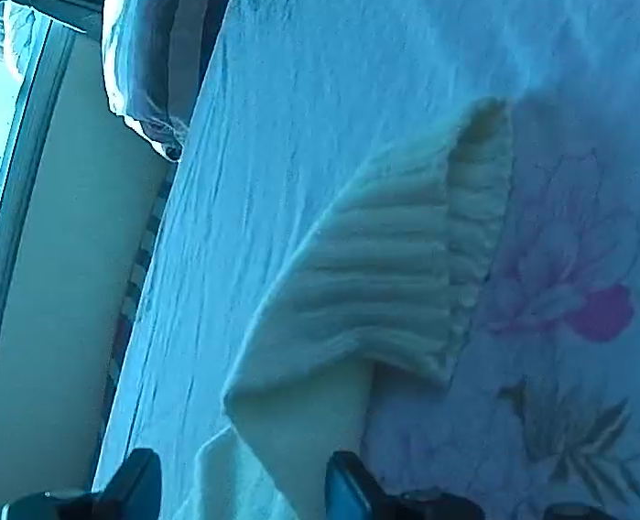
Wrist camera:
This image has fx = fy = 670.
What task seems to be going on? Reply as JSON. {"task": "handling or folding a knitted item", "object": "pale knitted item with a ribbed edge", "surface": "floral sheet"}
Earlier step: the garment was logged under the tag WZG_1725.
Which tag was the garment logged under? The garment was logged under the tag WZG_1725.
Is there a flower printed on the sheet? Yes, a pink flower is printed on the sheet.
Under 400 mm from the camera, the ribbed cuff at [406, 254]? Yes.
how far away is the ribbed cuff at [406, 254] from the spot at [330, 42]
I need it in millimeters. 159
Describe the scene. A pale knitted item with a ribbed edge lies folded over on a bed-like surface covered by a light blue sheet with a pink flower and leaves printed on it. A striped cushion or bundle of fabric sits at the upper left, beside a plain wall or panel. Dark gripper tips show along the bottom edge.
